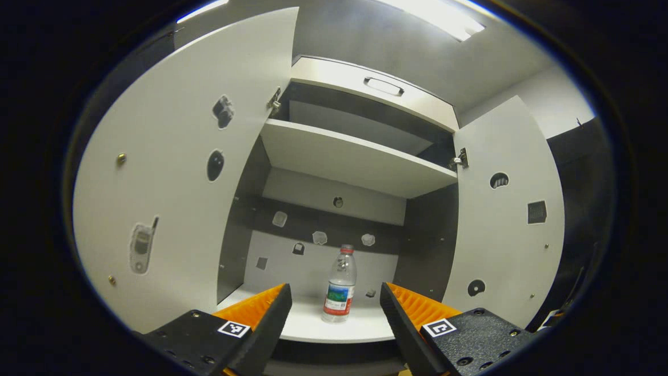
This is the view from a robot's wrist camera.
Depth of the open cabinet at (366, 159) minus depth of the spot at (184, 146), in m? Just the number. 0.286
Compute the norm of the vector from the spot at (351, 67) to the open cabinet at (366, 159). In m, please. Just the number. 0.320
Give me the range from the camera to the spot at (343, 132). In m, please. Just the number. 0.570
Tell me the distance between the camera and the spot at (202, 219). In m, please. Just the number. 0.177
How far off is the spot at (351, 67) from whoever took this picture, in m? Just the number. 0.415
